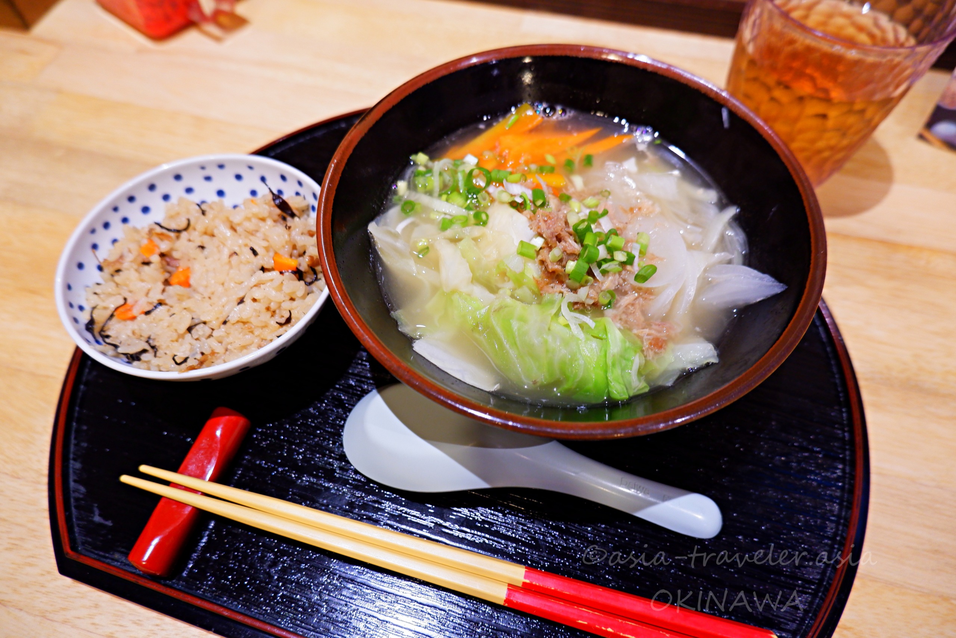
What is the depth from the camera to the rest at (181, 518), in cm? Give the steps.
Edge pixels: (235, 411), (143, 572)
True size parallel to the image plane ≈ 7.0 cm
Size in the image = √((235 - 143)² + (572 - 411)²) = 185 px
Focal length ≈ 610 px
Depth = focal length · true size / size in the image = 610 · 7.0 / 185 = 23.1 cm
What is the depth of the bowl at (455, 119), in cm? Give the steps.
Edge pixels: (317, 242), (824, 242)
True size parallel to the image plane ≈ 20.7 cm
Size in the image = 824 - 317 = 507 px
Depth = focal length · true size / size in the image = 610 · 20.7 / 507 = 24.9 cm
